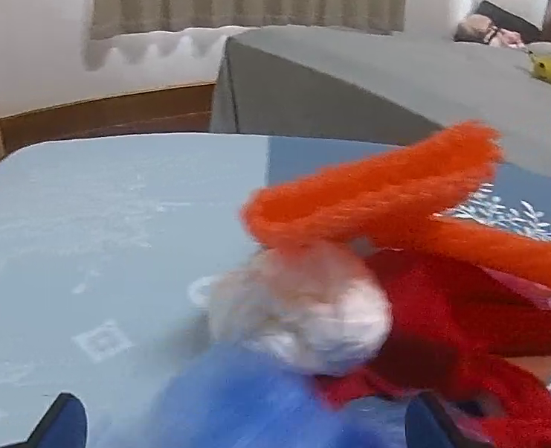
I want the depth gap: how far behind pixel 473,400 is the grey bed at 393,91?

approx. 0.80 m

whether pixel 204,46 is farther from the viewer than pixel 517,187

yes

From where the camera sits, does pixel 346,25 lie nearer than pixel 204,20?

no

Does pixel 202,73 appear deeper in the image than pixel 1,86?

yes

